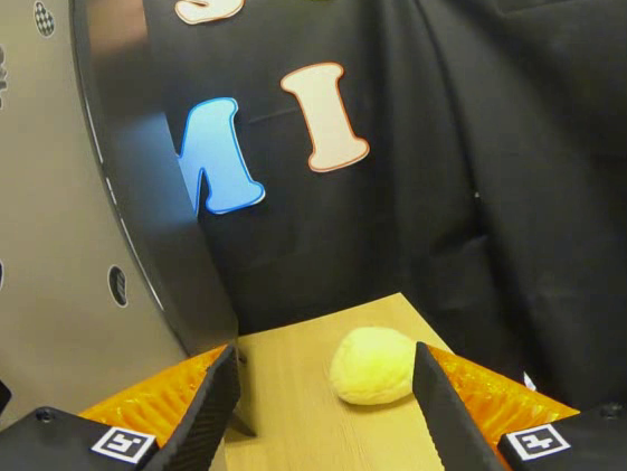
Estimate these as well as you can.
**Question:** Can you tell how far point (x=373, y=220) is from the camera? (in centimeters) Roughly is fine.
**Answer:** Approximately 89 centimeters.

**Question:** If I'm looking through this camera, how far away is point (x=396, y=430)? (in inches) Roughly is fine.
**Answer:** About 20 inches from the camera.

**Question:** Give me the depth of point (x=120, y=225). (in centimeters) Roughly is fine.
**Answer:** Somewhere near 34 centimeters.

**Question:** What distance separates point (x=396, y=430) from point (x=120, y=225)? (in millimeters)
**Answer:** About 525 millimeters, straight-line.

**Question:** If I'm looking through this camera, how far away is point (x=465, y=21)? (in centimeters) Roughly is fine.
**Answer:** It's roughly 64 centimeters from the lens.

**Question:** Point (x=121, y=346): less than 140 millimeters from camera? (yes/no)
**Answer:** no

